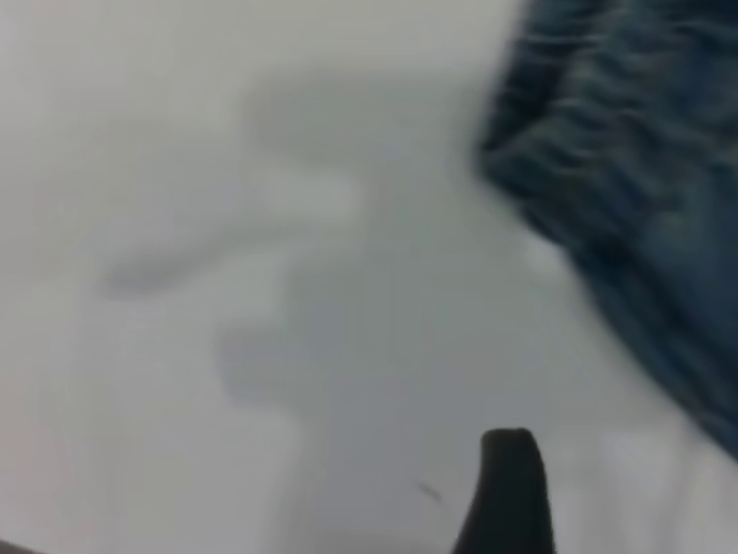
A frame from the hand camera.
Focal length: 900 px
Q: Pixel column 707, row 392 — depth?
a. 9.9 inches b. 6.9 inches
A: a.
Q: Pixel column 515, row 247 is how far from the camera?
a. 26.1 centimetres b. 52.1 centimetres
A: a.
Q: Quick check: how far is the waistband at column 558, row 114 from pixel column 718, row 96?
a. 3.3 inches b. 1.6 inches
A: b.
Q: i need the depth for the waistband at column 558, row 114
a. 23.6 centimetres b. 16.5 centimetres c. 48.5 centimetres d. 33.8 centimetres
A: a.
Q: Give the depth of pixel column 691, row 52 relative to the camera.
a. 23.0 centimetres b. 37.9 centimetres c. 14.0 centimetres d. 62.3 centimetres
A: a.
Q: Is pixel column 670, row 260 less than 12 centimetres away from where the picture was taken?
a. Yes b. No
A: b.
